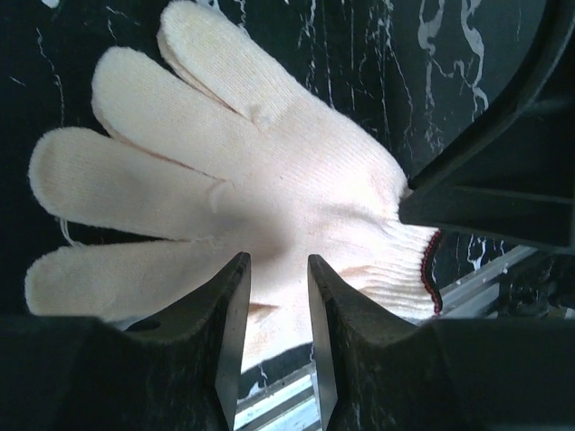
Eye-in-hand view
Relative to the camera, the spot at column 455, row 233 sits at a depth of 26.6 centimetres.
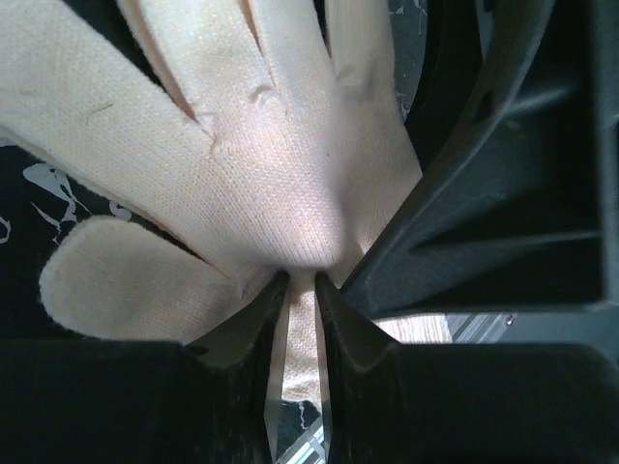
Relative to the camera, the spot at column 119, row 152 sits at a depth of 10.5 centimetres.
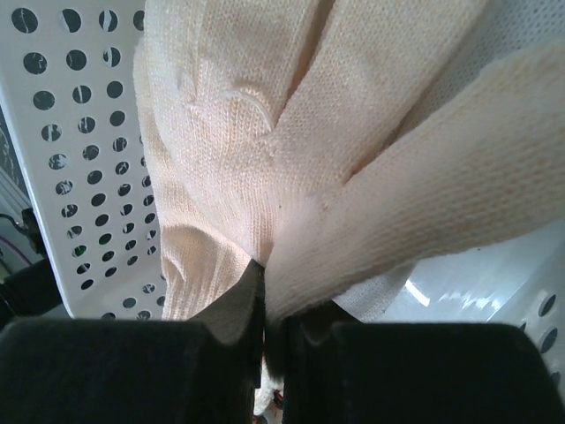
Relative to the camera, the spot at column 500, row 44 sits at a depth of 7.5 centimetres.
